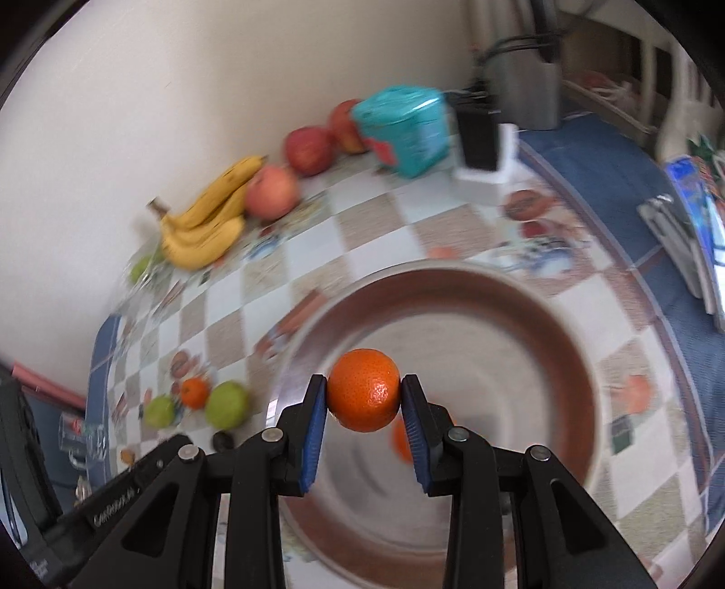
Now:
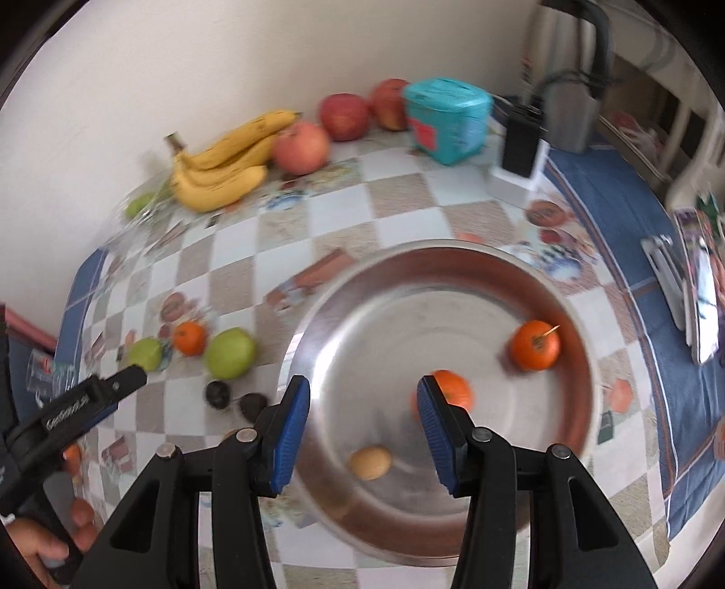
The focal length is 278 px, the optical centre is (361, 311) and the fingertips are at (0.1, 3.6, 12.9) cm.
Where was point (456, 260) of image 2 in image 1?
[424, 281]
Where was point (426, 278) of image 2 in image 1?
[399, 305]
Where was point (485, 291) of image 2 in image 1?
[463, 308]
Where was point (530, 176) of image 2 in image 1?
[498, 168]
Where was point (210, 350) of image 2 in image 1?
[210, 403]
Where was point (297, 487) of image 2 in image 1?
[297, 529]
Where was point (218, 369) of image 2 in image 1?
[219, 420]
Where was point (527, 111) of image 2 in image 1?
[472, 99]
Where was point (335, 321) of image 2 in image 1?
[314, 364]
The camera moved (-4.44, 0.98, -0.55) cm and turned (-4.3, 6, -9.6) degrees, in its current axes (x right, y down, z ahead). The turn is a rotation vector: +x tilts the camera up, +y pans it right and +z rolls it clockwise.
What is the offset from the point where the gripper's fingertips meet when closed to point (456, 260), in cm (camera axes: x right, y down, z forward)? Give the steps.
Same point in image 1: (424, 281)
Lens distortion: small
Corrected for the turn = (424, 281) rotated by (4.3, -6, 9.6) degrees = (400, 269)
Disparity in x = 400 − 456 = -56 px
Pixels from centre = 400 − 361 = 39 px
Depth = (focal length × move right − pixels from centre × move ahead) ÷ disparity = (278 × (-4.44) − 39 × (-0.55)) ÷ (-56) = (-1234.32 − (-21.45)) ÷ (-56) = -1212.87 ÷ (-56) = 21.7 cm
Right of the camera ≈ 7.9 cm
Down from the camera ≈ -4.2 cm
From the fingertips = (right, down, depth) − fingertips = (7.9, -4.2, 21.7) − (0.1, 3.6, 12.9) = (7.8, -7.8, 8.8) cm
If I closed now, would that point be between the fingertips? no
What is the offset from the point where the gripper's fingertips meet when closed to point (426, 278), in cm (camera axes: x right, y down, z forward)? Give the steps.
Same point in image 1: (399, 305)
Lens distortion: small
Corrected for the turn = (399, 305) rotated by (4.3, -6, 9.6) degrees = (372, 288)
Disparity in x = 372 − 426 = -54 px
Pixels from centre = 372 − 361 = 11 px
Depth = (focal length × move right − pixels from centre × move ahead) ÷ disparity = (278 × (-4.44) − 11 × (-0.55)) ÷ (-54) = (-1234.32 − (-6.05)) ÷ (-54) = -1228.27 ÷ (-54) = 22.7 cm
Right of the camera = (x − centre x) × depth ÷ focal length = (426 − 361) × 22.7 ÷ 278 = 5.3 cm
Down from the camera = (y − centre y) × depth ÷ focal length = (278 − 311) × 22.7 ÷ 278 = -2.7 cm
From the fingertips = (right, down, depth) − fingertips = (5.3, -2.7, 22.7) − (0.1, 3.6, 12.9) = (5.2, -6.3, 9.8) cm
If I closed now, would that point be between the fingertips? no
